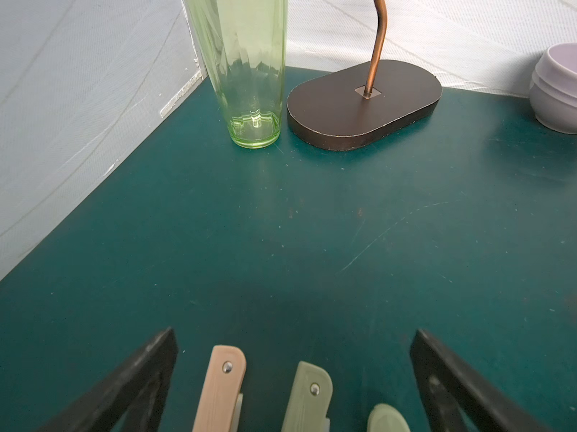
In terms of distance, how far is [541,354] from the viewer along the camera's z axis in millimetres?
145

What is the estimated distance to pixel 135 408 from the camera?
0.084 m

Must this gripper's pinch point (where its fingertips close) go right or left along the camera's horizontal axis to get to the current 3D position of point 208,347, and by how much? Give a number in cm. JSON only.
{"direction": "left", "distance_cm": 5.3}

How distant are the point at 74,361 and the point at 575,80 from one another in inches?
18.63

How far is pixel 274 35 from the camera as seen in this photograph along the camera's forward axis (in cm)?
19.7

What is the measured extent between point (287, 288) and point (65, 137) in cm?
28.2

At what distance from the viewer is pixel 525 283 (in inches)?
6.72

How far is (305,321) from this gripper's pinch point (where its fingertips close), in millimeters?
68

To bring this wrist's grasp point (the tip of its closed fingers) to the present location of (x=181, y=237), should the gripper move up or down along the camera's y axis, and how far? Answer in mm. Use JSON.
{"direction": "up", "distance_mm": 32}

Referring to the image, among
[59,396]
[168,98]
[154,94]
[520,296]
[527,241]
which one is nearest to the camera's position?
[59,396]

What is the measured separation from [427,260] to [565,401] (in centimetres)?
9.5

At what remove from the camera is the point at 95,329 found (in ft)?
0.537

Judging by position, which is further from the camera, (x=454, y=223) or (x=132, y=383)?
(x=454, y=223)

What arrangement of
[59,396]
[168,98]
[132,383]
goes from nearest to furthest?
[132,383]
[59,396]
[168,98]

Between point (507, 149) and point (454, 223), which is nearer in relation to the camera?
point (454, 223)

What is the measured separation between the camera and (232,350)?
14.5cm

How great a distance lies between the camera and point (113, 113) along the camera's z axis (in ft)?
1.009

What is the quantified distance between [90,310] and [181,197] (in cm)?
10.3

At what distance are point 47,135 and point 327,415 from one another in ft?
1.105

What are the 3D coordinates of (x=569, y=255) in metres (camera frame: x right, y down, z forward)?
(0.220, 0.029, 0.182)

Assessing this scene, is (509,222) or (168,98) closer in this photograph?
(509,222)

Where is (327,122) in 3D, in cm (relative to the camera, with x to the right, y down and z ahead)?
(4.3, -9.7, 26.5)

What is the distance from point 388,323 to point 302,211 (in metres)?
0.105

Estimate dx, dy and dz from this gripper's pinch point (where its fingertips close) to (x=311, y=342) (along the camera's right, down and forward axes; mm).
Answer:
(12, 26, 58)

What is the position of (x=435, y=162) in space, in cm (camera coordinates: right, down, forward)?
(15.5, -5.3, 24.8)

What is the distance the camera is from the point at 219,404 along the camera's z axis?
128 mm

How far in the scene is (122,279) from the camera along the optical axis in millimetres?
184
